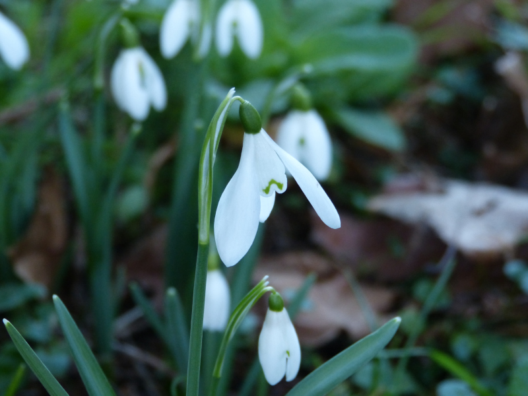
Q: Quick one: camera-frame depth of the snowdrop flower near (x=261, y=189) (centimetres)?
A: 13.5
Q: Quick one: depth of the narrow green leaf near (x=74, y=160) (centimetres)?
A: 19.5
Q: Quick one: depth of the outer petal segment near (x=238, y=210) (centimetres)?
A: 13.0
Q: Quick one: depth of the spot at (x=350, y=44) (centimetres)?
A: 28.3
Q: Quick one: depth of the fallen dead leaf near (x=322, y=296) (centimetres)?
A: 23.8
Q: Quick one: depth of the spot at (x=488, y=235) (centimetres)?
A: 24.0
